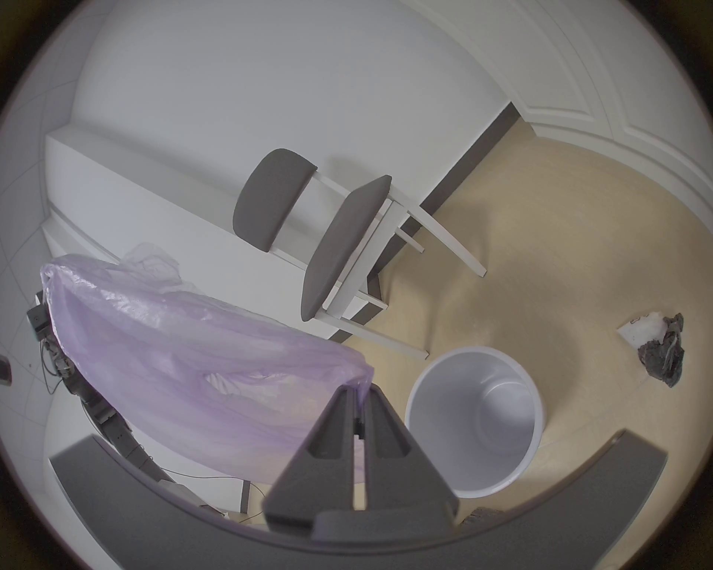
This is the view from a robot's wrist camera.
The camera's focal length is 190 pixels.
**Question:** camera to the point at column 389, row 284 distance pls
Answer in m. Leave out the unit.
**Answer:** 1.010

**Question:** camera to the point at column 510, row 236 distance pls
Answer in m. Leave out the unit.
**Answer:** 0.502

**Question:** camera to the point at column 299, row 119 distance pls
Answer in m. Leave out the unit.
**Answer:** 0.640

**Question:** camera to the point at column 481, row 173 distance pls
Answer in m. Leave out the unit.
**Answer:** 0.709

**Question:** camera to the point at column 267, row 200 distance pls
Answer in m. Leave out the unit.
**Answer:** 0.644

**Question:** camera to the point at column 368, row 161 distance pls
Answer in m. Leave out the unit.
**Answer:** 0.772

